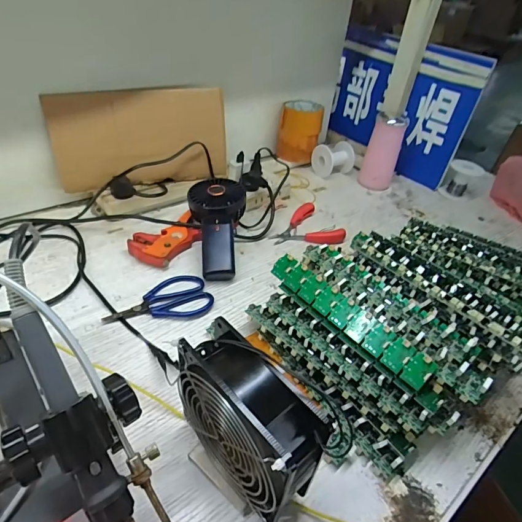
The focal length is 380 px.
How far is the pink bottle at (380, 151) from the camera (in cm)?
75.3
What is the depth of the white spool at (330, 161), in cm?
79.3
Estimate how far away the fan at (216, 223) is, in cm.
55.8
